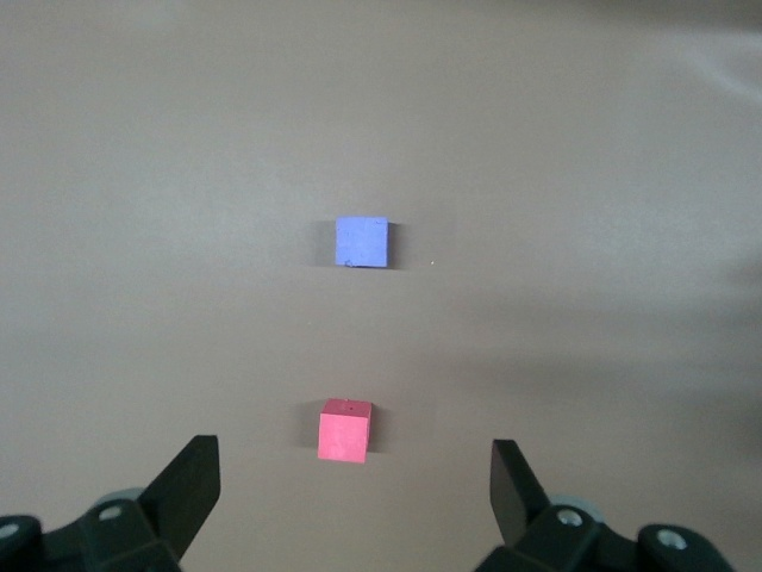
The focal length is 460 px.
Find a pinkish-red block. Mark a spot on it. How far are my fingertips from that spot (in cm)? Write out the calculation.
Where the fingertips would meet: pixel (355, 465), depth ≈ 16.4 cm
Pinkish-red block: pixel (345, 420), depth ≈ 57.0 cm
Forward = object depth - fingertip depth = 57.0 - 16.4 = 40.6 cm
Right of the fingertips ≈ -3.8 cm
Down from the fingertips ≈ 9.7 cm
Total distance = √(forward² + right² + down²) = √(40.6² + (-3.8)² + 9.7²) = 41.9 cm
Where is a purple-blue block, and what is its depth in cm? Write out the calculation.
Position in the image: (361, 235)
Edges: (336, 242), (387, 242)
Span in pixels = 387 - 336 = 51 px
Actual span ≈ 6.1 cm
Distance from the camera = focal length × actual span / span in pixels = 460 × 6.1 / 51 = 55.0 cm
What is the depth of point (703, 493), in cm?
62.1
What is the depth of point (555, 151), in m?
0.59
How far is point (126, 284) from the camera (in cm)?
62.5
